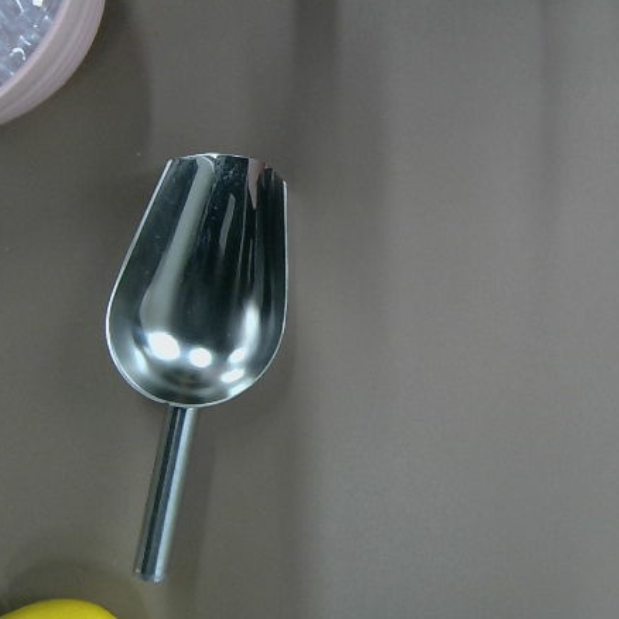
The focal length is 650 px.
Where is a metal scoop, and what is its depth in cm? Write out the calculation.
Pixel: (195, 315)
Edges: (106, 333), (247, 388)
Span in pixels = √((247 − 106)² + (388 − 333)²) = 151 px
True span ≈ 8.2 cm
Distance from the camera = focal length × true span / span in pixels = 650 × 8.2 / 151 = 35.3 cm
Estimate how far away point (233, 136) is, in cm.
39.6
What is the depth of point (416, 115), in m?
0.396
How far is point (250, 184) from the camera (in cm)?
38.8
